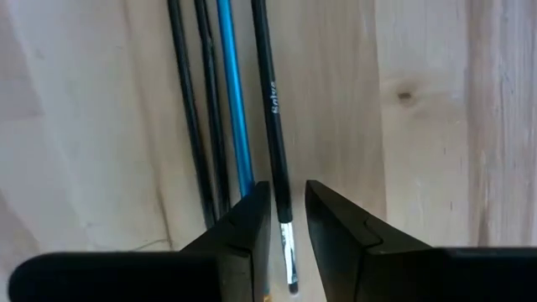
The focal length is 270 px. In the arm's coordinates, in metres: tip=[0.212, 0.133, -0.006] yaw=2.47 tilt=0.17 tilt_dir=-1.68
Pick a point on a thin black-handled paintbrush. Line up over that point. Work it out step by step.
Thin black-handled paintbrush: at (270, 117)
Where the gripper would land: (293, 196)
Error right in the image ≈ -0.008 m
Error up in the image ≈ 0.032 m
Image right, in the arm's axes = (cos(yaw), sin(yaw)) = (cos(2.47), sin(2.47)) = (-0.783, 0.622)
Image up, in the arm's axes = (-sin(yaw), cos(yaw)) = (-0.622, -0.783)
Move = error right × image right + error up × image up = -0.008 × (-0.783, 0.622) + 0.032 × (-0.622, -0.783) = (-0.014, -0.030) m
New position = tip + move = (0.212, 0.133) + (-0.014, -0.030) = (0.198, 0.103) m
Length of the move = √((-0.014)² + (-0.030)²) = 0.033 m
Lined up before moving (within 0.02 m)? 0.033 ≥ 0.02, so no
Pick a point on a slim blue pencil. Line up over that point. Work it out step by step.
Slim blue pencil: at (232, 92)
Where the gripper would land: (293, 196)
Error right in the image ≈ -0.023 m
Error up in the image ≈ 0.042 m
Image right, in the arm's axes = (cos(yaw), sin(yaw)) = (cos(2.47), sin(2.47)) = (-0.783, 0.622)
Image up, in the arm's axes = (-sin(yaw), cos(yaw)) = (-0.622, -0.783)
Move = error right × image right + error up × image up = -0.023 × (-0.783, 0.622) + 0.042 × (-0.622, -0.783) = (-0.008, -0.047) m
New position = tip + move = (0.212, 0.133) + (-0.008, -0.047) = (0.204, 0.086) m
Length of the move = √((-0.008)² + (-0.047)²) = 0.048 m
Lined up before moving (within 0.02 m)? 0.048 ≥ 0.02, so no
